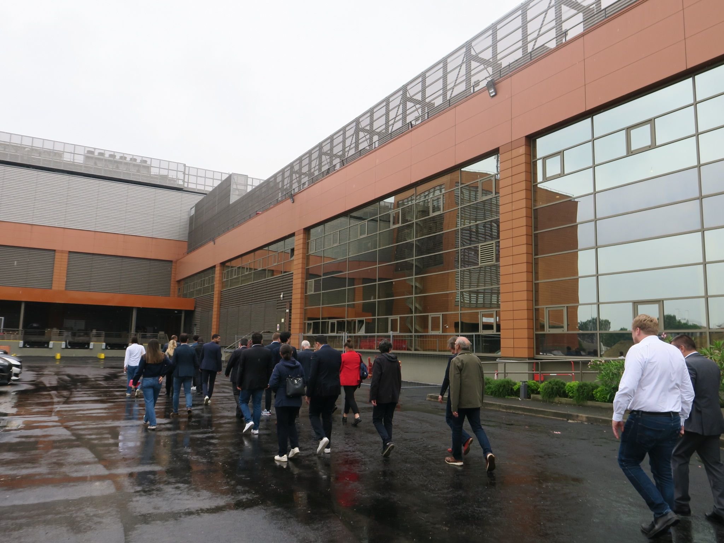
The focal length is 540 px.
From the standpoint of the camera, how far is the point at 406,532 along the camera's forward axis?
4.87 metres

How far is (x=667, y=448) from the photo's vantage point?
4.86 m

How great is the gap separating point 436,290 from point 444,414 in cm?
892

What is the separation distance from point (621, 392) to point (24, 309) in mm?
54603

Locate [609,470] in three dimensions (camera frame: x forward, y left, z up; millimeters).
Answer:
(7445, -3384, -2721)

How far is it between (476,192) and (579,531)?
16.6 metres

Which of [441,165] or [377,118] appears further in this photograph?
[377,118]

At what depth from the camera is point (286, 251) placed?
3478 cm

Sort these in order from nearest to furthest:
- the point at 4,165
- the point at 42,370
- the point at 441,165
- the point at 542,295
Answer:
1. the point at 542,295
2. the point at 441,165
3. the point at 42,370
4. the point at 4,165

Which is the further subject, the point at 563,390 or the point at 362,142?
the point at 362,142

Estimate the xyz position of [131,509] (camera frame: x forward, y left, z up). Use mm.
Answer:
(5395, 2287, -2361)

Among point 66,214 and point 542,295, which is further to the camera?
point 66,214

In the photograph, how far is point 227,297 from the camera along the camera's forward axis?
4381 centimetres

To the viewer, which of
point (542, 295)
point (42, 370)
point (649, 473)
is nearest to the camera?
point (649, 473)

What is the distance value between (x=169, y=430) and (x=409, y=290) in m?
14.7

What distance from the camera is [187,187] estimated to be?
6431 centimetres

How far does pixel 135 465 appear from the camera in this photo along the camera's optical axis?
7266 millimetres

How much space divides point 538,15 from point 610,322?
1068 cm

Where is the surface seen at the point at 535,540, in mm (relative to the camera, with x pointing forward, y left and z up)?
(4727, -1503, -2339)

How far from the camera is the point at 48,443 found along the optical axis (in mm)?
8766

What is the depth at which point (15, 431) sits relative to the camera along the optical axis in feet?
32.3

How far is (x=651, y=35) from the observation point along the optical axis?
14.7 metres

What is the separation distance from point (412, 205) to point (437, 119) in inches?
151
